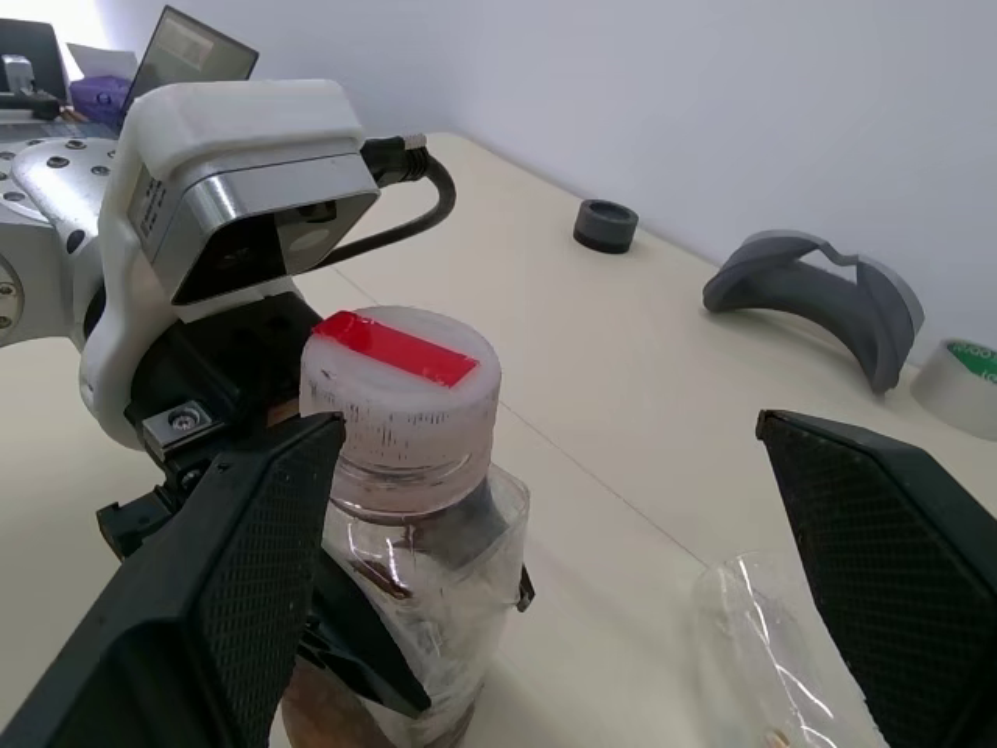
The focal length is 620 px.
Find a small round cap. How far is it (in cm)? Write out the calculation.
Position in the image: (608, 225)
Edge pixels: (578, 217), (633, 236)
Apparent size = sqrt((633 - 578)^2 + (236 - 217)^2) = 58 px
True size: about 6.2 cm
Depth = focal length * true size / apparent size = 620 * 6.2 / 58 = 66.3 cm
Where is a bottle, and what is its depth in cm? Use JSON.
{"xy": [424, 521], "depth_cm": 12.5}
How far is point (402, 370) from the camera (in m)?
0.118
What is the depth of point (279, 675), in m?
0.072
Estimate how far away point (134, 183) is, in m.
0.120
